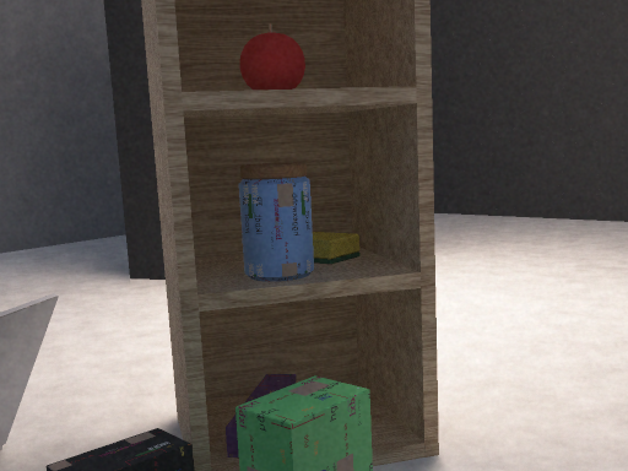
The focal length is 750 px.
Input: please estimate depth for the surface at (86, 253)
(in mm) Number only.
Output: 2668
Input: Estimate the distance from the camera to the surface at (228, 377). (in mm) Number only.
Output: 1048
Input: depth from camera for the jar @ (276, 221)
(in mm) Number only.
Output: 807
Input: The surface at (401, 463) closer than 2000 mm to the lens?
Output: yes
Input: Camera distance of the surface at (445, 358) (mm)? Number only.
Output: 1236
